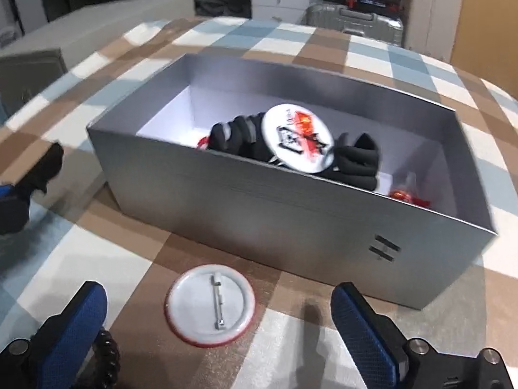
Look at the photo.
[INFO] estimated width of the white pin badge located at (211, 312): 4.2 centimeters
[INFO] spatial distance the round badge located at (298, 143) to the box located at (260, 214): 4.8 centimeters
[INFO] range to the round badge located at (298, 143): 14.2 centimeters
